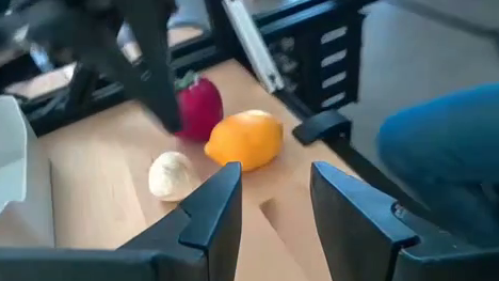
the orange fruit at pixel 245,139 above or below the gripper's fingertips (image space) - above
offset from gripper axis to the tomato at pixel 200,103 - left 5.6 cm / down 4.4 cm
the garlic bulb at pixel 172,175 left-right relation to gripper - left
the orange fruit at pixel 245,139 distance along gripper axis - 18.9 cm
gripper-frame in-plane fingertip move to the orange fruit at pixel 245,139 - left 1.1 cm / down 6.4 cm
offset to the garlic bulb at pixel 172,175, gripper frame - left 7.5 cm / down 8.9 cm / forward 16.9 cm
